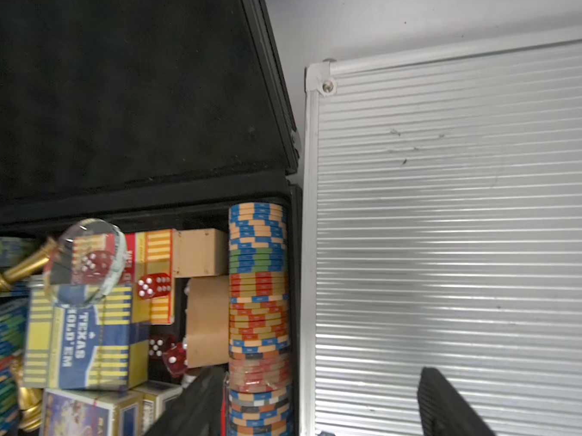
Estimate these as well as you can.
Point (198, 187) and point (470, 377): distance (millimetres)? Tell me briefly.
Somewhere around 200mm.
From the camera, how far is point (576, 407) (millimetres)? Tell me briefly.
Around 109mm.
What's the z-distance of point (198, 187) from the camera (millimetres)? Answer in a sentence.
It's about 223mm away.
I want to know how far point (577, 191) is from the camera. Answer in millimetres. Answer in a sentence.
It's roughly 121mm from the lens.
